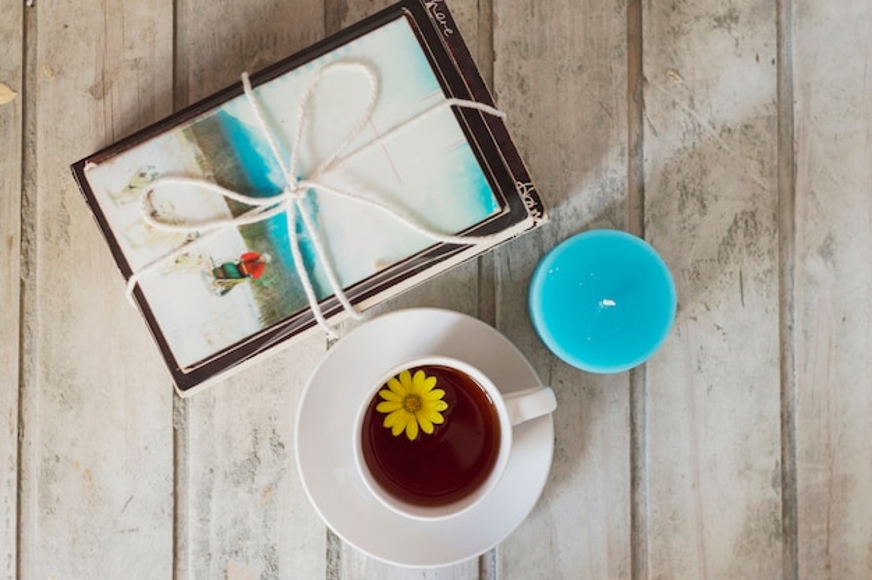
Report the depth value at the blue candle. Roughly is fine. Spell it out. Sixty-eight centimetres.
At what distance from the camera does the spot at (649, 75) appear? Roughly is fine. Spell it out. Seventy-two centimetres.
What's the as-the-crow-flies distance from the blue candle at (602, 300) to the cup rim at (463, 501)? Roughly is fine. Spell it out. Thirteen centimetres.
